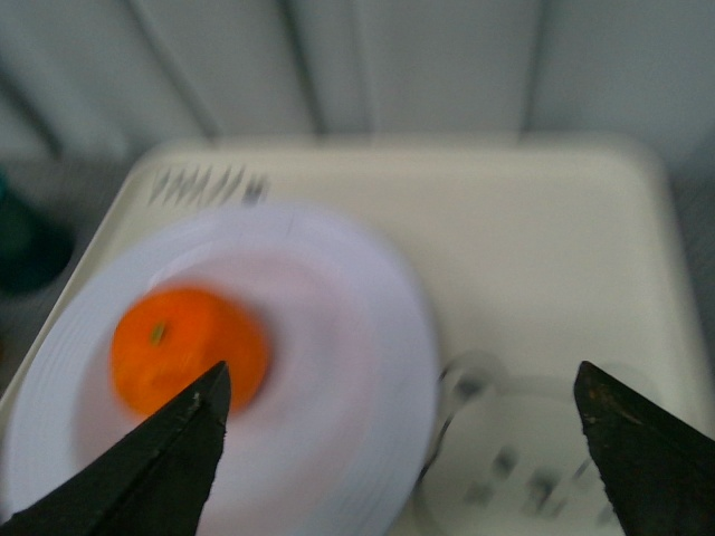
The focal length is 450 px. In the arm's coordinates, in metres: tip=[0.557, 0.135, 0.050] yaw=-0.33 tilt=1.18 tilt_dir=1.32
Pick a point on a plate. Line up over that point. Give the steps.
Plate: pixel (324, 455)
Where the gripper would land: (429, 493)
Gap right in the picture ≈ -0.051 m
Gap up in the picture ≈ 0.019 m
Picture right, in the arm's axes = (cos(yaw), sin(yaw)) = (cos(-0.33), sin(-0.33)) = (0.946, -0.324)
Picture up, in the arm's axes = (-sin(yaw), cos(yaw)) = (0.324, 0.946)
Move = gap right × picture right + gap up × picture up = -0.051 × (0.946, -0.324) + 0.019 × (0.324, 0.946) = (-0.042, 0.034) m
Target = tip + move = (0.557, 0.135) + (-0.042, 0.034) = (0.515, 0.169) m
Distance to move = √((-0.042)² + 0.034²) = 0.054 m
Lined up before the move (within 0.02 m)? 0.054 ≥ 0.02, so no
